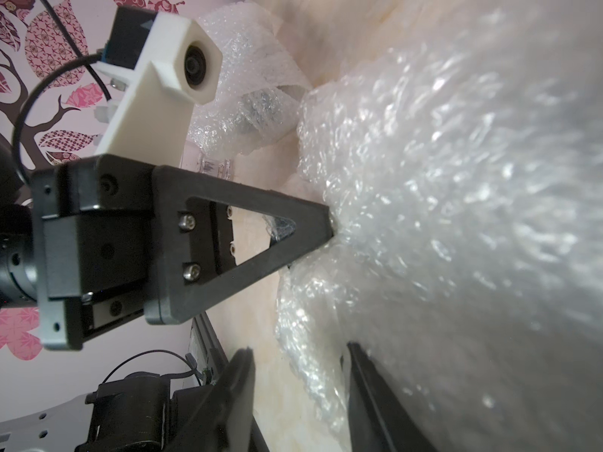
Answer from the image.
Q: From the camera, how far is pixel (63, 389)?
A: Maybe 21.6 in.
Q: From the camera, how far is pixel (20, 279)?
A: Maybe 5.3 in.
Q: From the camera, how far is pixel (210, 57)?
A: Maybe 5.2 in.
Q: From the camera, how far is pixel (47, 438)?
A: Maybe 10.1 in.
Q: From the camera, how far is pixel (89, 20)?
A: Maybe 19.2 in.
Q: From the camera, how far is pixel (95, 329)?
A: Maybe 3.8 in.
